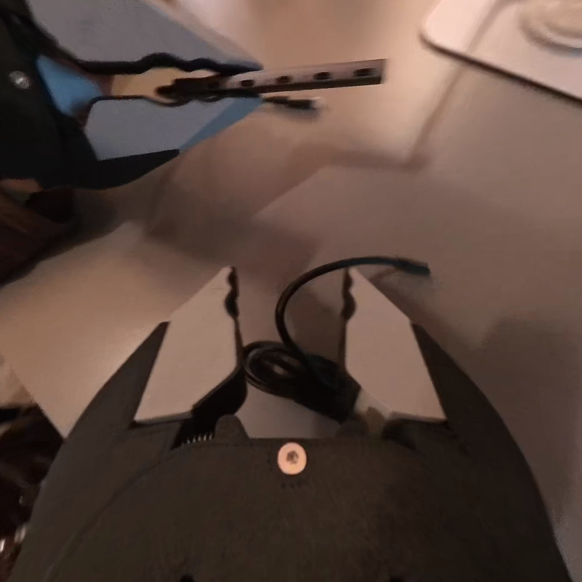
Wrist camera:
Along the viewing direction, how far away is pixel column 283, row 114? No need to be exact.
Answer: It's about 22 centimeters away.
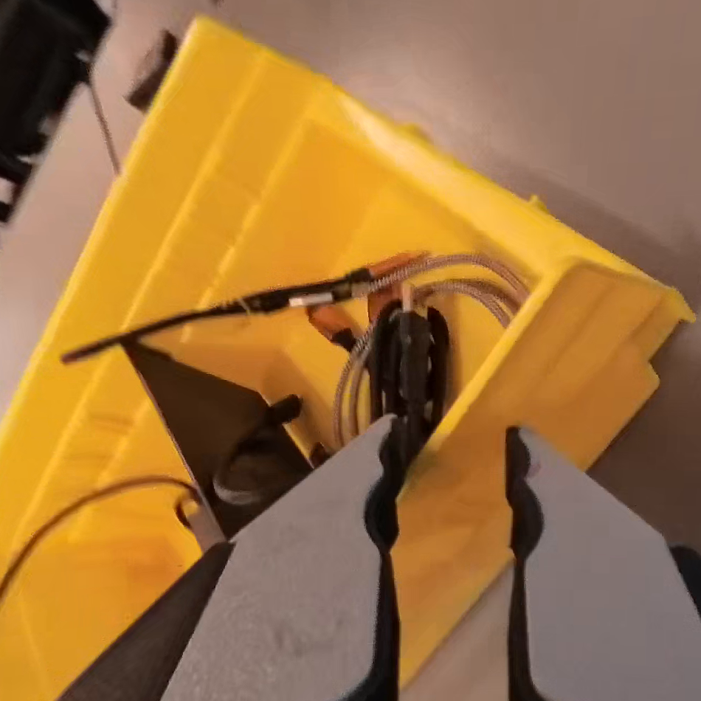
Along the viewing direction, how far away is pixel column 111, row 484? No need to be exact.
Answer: It's about 33 centimeters away.
